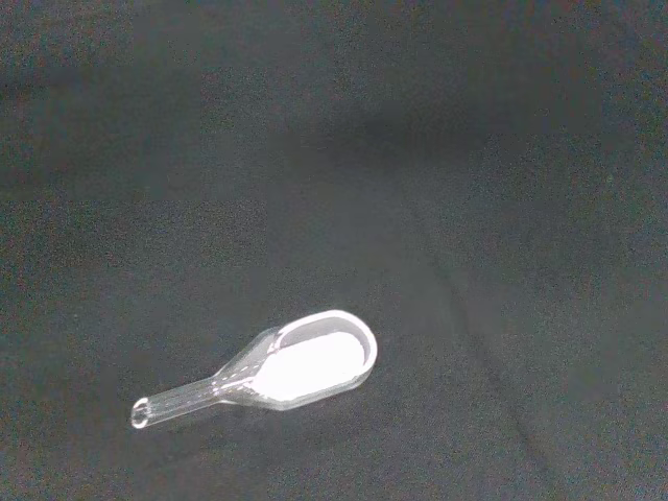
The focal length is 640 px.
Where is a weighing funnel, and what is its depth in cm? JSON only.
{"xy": [282, 372], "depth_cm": 28.4}
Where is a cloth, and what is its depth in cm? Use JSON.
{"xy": [469, 157], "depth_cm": 37.7}
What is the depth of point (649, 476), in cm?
27.1
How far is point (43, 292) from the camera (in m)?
0.313
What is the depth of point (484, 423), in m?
0.282
